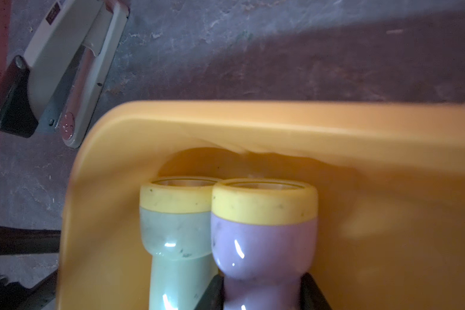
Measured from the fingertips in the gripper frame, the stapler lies 0.158 m left, 0.110 m up and 0.139 m forward.
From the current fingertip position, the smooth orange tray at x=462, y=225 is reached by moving 0.076 m right, 0.038 m up and 0.003 m back.
